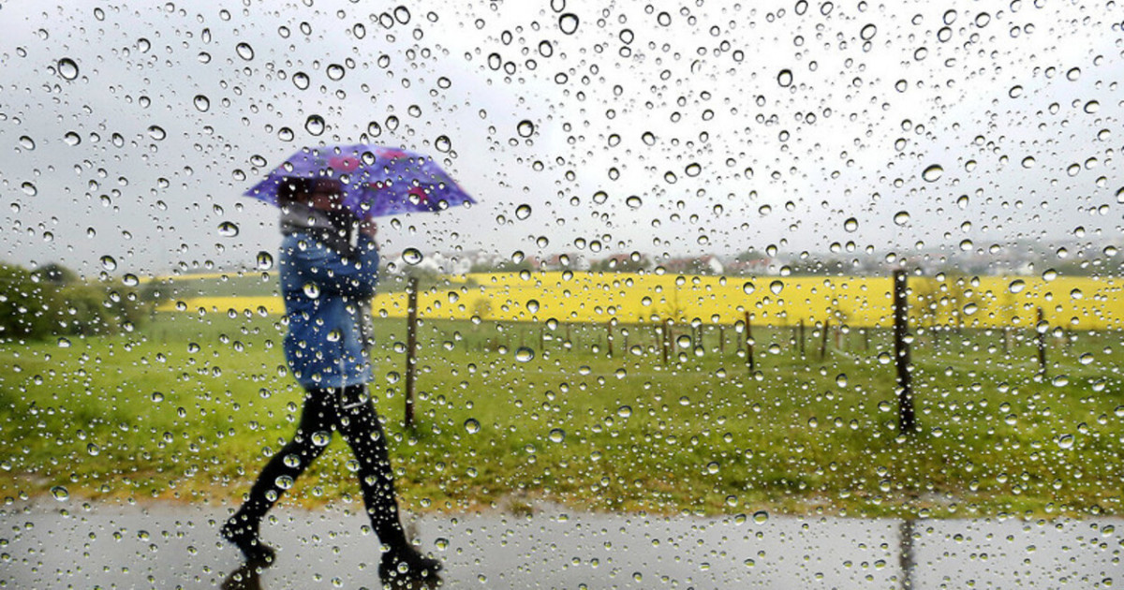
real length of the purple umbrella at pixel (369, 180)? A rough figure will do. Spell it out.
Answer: ninety-three centimetres
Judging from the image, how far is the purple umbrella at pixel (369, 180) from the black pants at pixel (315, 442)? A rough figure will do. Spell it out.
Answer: one hundred fourteen centimetres
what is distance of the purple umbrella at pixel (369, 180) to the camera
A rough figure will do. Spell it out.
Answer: two hundred thirty-six centimetres
